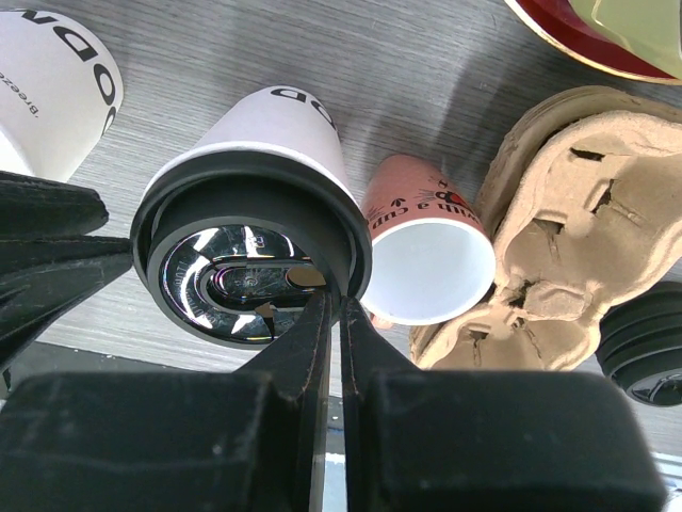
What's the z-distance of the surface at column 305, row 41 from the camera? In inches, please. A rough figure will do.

About 9 inches

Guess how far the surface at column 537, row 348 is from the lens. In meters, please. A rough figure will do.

About 0.29 meters

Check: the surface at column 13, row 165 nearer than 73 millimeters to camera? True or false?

False

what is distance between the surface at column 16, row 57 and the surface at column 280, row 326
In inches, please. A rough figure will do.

About 6 inches

